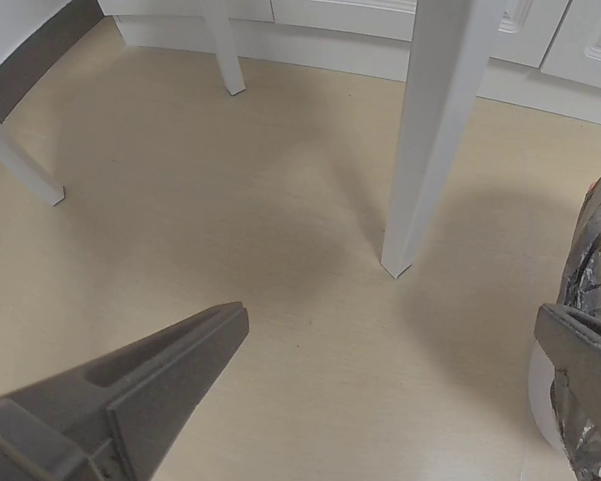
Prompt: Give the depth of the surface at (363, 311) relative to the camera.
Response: The surface at (363, 311) appears at a camera distance of 13.0 inches.

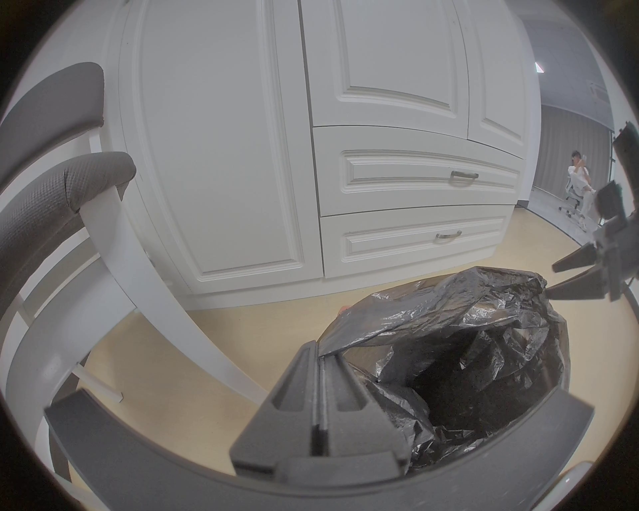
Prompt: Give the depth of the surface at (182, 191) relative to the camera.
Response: The surface at (182, 191) appears at a camera distance of 11.4 inches.

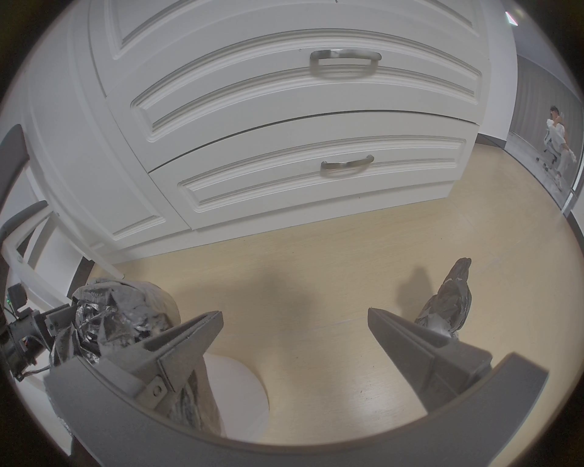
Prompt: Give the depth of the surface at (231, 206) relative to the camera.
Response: The surface at (231, 206) appears at a camera distance of 13.3 inches.

